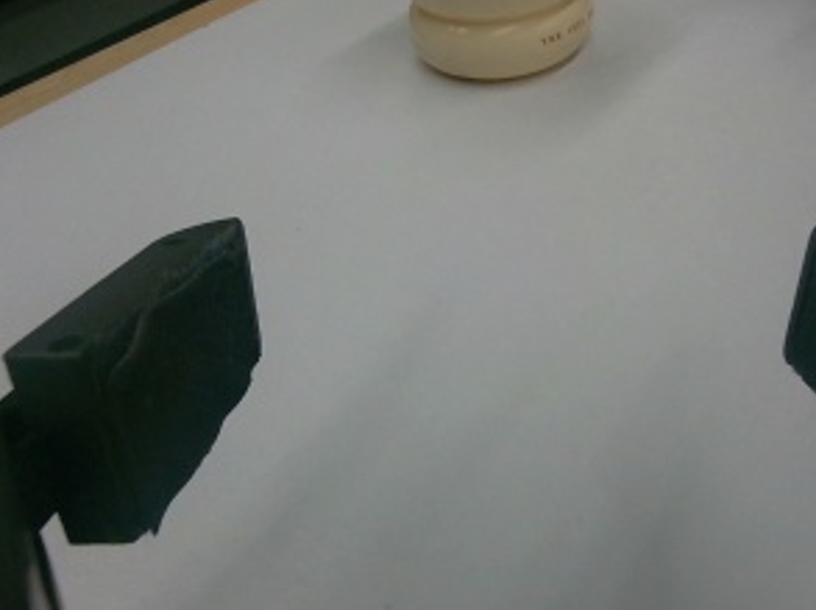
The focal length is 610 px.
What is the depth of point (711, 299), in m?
0.208
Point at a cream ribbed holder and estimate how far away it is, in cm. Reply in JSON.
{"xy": [502, 12], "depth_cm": 29.6}
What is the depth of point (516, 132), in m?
0.293
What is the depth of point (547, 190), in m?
0.259
